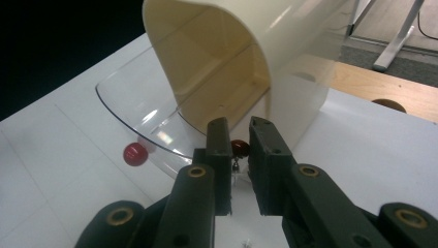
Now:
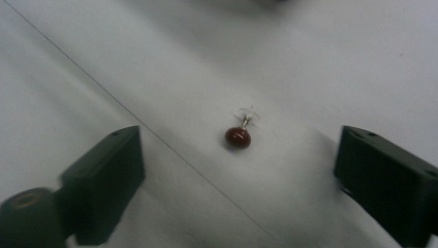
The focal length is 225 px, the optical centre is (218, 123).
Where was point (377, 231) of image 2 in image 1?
out of view
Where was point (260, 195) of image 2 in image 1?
out of view
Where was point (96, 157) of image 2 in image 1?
on the gripper
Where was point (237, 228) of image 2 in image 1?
out of view
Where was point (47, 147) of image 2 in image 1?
out of view
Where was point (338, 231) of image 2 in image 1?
out of view
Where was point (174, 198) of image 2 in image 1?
out of view
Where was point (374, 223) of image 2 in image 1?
out of view
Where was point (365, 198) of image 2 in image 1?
on the gripper
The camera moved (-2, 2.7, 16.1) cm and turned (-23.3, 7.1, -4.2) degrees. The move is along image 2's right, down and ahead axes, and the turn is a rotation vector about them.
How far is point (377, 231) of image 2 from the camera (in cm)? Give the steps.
Same point in image 1: out of view, so can't triangulate
Estimated depth ≈ 9.2 cm
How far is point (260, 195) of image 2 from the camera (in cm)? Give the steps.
Same point in image 1: out of view, so can't triangulate
Estimated depth ≈ 9.6 cm
